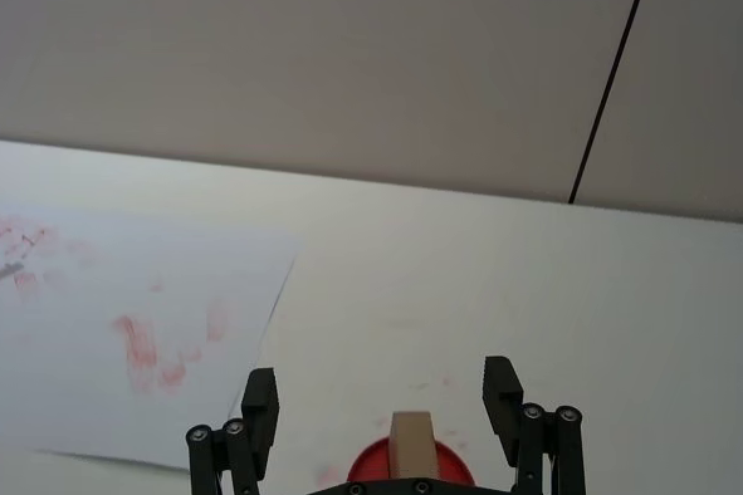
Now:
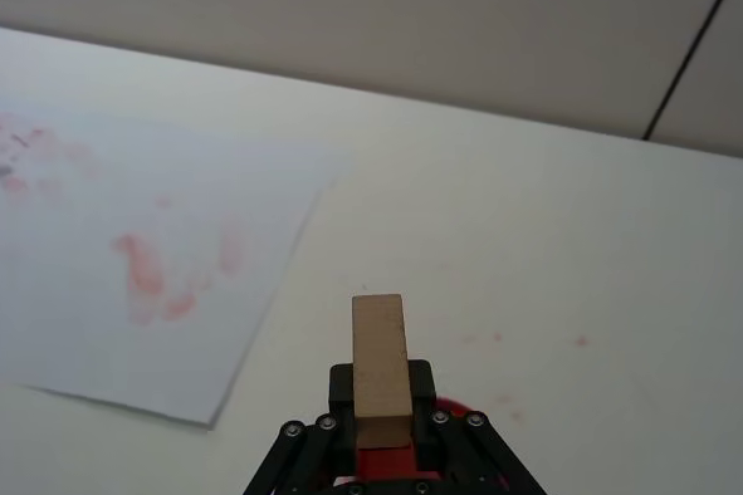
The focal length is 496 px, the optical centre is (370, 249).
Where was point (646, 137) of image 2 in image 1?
[571, 200]
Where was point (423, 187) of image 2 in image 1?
[377, 259]
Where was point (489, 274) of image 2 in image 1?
[436, 329]
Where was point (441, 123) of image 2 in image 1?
[392, 202]
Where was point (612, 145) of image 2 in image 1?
[539, 211]
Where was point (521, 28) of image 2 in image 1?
[453, 120]
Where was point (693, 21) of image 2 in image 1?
[590, 109]
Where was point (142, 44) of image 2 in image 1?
[131, 148]
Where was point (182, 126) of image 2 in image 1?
[169, 219]
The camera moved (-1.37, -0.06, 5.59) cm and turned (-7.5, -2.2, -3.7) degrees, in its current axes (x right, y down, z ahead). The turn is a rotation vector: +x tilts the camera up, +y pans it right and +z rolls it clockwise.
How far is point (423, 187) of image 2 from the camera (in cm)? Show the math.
In image 1: (377, 259)
Lens distortion: small
Without the rotation = (377, 259) rotated by (7.5, 2.2, 3.7) degrees = (398, 195)
Disparity in x = 398 - 423 = -25 px
Pixels from centre = 398 - 370 = 28 px
Depth = (focal length × move right - pixels from centre × move ahead) / disparity = (496 × (-1.37) - 28 × 5.59) / (-25) = (-679.52 - 156.52) / (-25) = -836.04 / (-25) = 33.4 cm
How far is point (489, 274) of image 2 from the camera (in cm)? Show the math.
In image 1: (436, 329)
Lens distortion: small
Without the rotation = (436, 329) rotated by (7.5, 2.2, 3.7) degrees = (451, 268)
Disparity in x = 451 - 489 = -38 px
Pixels from centre = 451 - 370 = 81 px
Depth = (focal length × move right - pixels from centre × move ahead) / disparity = (496 × (-1.37) - 81 × 5.59) / (-38) = (-679.52 - 452.79) / (-38) = -1132.31 / (-38) = 29.8 cm
